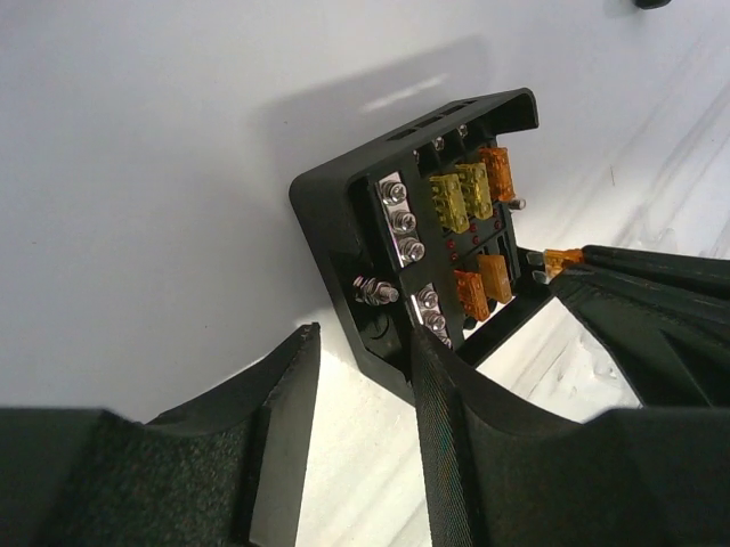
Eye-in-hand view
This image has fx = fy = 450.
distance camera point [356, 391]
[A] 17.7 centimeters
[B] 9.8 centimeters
A
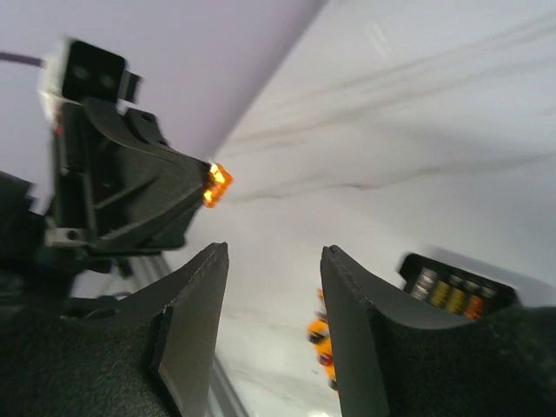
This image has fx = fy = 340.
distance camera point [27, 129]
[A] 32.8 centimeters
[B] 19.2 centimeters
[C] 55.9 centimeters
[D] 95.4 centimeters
C
